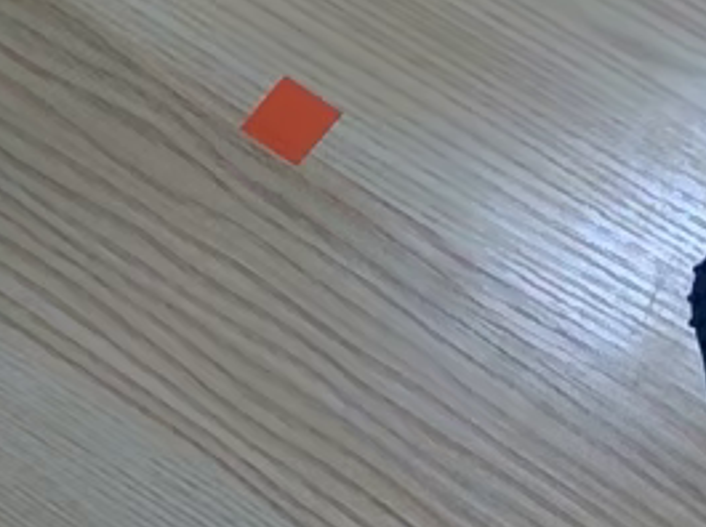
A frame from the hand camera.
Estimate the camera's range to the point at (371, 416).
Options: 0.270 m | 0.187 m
0.270 m
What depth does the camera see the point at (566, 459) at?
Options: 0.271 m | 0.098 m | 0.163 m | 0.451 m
0.271 m
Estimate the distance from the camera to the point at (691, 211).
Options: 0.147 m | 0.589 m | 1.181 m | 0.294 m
0.294 m
